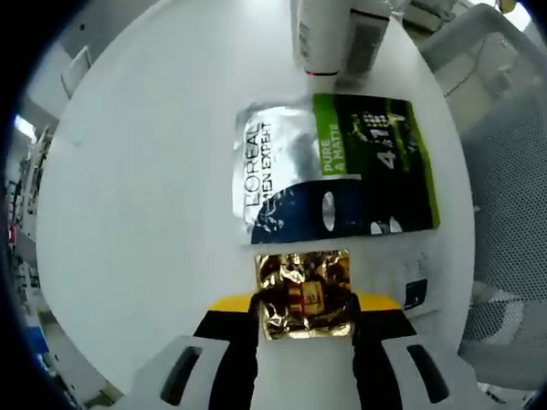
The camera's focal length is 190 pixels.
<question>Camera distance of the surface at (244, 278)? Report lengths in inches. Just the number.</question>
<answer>5.0</answer>
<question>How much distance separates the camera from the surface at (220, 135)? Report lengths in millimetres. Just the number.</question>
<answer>149</answer>
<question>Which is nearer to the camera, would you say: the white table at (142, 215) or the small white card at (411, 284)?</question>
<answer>small white card</answer>
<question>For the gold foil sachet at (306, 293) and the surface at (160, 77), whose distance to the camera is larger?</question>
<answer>surface at (160, 77)</answer>
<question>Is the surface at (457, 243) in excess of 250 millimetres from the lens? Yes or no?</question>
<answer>no</answer>
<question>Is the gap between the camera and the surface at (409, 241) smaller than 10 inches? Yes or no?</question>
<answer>yes</answer>
